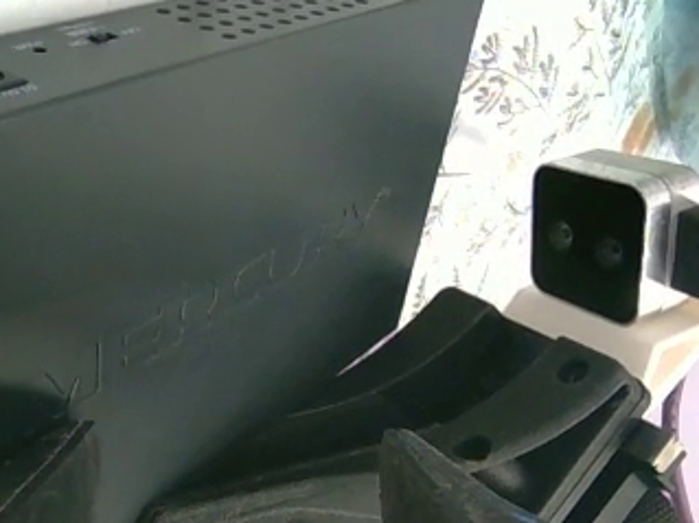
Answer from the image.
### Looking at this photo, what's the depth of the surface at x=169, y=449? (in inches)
6.9 in

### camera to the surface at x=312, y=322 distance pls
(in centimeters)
21.0 cm

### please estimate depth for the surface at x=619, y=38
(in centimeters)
41.4 cm

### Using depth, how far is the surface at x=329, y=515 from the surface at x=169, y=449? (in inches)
1.7 in

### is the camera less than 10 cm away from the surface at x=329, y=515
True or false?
False

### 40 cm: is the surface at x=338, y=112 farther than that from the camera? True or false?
False

